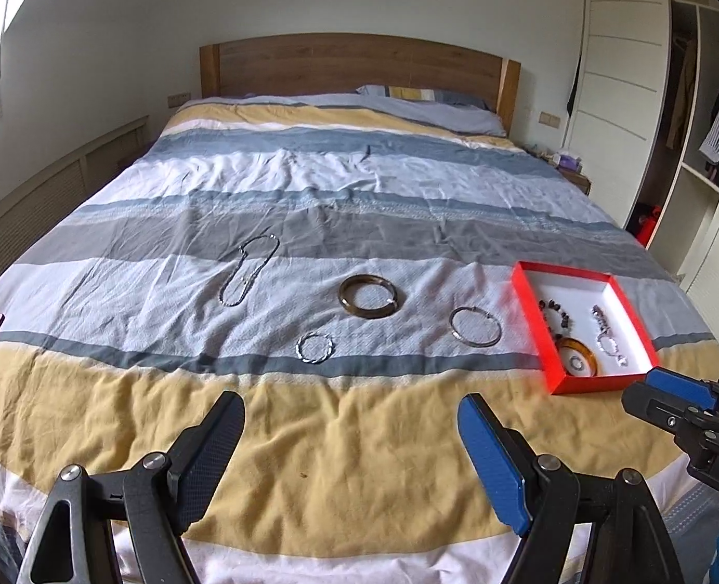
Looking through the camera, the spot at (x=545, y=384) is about 318 mm away.
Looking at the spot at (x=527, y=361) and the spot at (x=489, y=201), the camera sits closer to the spot at (x=527, y=361).
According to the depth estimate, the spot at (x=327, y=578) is 159 mm from the camera.
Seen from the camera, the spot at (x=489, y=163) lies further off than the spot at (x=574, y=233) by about 364 mm.
